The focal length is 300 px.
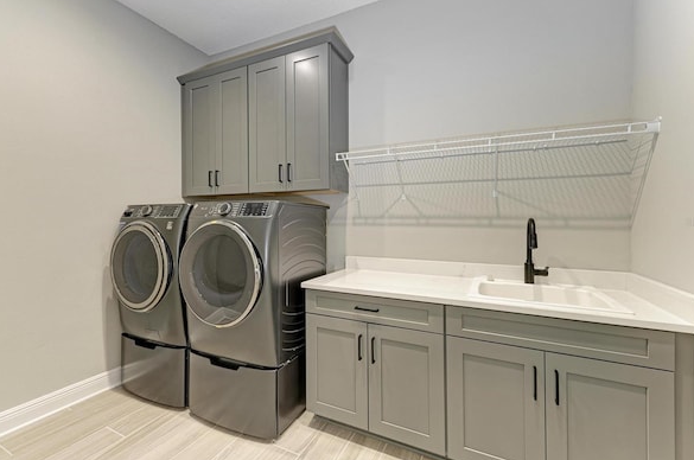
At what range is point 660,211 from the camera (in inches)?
50.2

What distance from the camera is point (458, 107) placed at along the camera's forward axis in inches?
76.2

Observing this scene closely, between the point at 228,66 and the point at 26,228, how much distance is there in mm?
1671

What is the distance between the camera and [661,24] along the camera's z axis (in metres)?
1.25

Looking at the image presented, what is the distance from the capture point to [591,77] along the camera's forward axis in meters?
1.62

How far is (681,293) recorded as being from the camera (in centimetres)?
109

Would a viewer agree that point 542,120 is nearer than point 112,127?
Yes

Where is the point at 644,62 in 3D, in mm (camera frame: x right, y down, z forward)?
(1409, -797, 1404)

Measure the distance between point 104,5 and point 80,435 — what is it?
2.77m

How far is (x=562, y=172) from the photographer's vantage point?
1.69m

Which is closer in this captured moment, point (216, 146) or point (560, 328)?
point (560, 328)

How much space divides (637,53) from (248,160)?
7.80 feet

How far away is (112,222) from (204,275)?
942 millimetres

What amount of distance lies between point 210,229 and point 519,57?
2.09m

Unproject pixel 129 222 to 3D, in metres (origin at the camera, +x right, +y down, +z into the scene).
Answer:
(-1.46, -0.06, 2.04)

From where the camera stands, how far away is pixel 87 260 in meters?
2.07

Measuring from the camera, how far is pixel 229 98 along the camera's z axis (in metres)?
2.35

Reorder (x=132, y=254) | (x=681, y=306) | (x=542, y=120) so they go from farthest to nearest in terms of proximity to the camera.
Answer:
(x=132, y=254) > (x=542, y=120) > (x=681, y=306)

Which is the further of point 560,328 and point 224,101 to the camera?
point 224,101

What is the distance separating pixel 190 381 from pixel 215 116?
1.94 metres

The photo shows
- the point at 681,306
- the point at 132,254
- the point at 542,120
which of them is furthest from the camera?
the point at 132,254

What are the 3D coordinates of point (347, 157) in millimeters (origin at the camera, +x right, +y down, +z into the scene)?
(0, -520, 2129)

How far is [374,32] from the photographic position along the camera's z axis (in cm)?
218
